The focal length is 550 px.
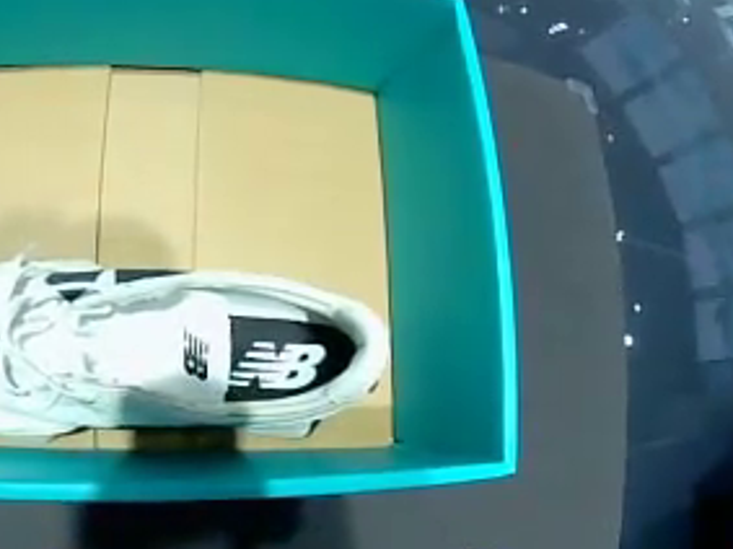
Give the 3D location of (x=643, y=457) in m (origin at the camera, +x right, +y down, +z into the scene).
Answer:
(0.788, 0.455, 1.323)

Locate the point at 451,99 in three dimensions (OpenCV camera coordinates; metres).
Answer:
(0.057, -0.113, 0.341)

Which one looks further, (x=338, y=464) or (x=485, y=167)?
(x=485, y=167)

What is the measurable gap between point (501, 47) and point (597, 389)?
1.249 feet

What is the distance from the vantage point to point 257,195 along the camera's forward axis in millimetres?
389

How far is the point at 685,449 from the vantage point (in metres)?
1.408

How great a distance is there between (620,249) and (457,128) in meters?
0.307

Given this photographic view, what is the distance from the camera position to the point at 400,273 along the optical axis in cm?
40.3

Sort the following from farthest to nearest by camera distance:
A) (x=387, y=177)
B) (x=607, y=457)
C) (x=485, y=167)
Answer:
(x=607, y=457) → (x=387, y=177) → (x=485, y=167)

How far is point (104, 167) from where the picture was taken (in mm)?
349

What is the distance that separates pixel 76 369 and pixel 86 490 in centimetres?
7.0

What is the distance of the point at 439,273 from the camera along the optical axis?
352mm

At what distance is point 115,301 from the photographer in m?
0.246

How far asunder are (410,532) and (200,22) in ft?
1.310

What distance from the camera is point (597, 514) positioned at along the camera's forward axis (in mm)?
468

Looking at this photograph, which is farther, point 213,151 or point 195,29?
point 213,151

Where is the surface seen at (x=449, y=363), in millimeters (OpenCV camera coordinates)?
(52, 53, 334)

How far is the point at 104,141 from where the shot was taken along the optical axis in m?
0.353

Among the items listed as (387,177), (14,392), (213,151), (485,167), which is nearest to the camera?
(14,392)

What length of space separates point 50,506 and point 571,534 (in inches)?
17.50

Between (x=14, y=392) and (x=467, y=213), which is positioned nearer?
(x=14, y=392)

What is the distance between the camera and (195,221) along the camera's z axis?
1.204ft

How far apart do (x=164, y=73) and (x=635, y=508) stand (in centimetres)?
149.4
